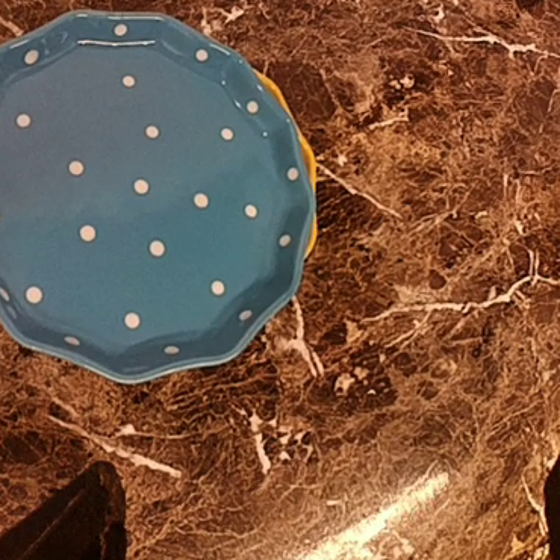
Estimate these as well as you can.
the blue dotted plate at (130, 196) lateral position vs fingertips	Left by 10.0cm
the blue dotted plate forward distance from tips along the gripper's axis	16.8cm
